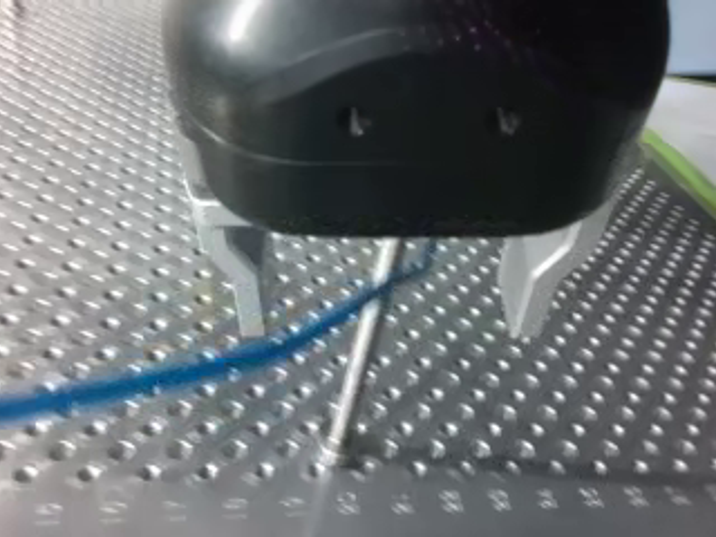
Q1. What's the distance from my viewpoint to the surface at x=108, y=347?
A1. Depth: 280 mm.

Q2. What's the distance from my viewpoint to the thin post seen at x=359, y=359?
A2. Depth: 232 mm.

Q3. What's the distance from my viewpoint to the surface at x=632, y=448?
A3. Depth: 298 mm.

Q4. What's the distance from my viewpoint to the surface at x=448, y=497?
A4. Depth: 254 mm.

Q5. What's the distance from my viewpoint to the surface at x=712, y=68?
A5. Depth: 954 mm.

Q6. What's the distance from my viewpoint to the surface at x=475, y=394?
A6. Depth: 307 mm.

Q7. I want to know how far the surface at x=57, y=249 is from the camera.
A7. That's 326 mm.

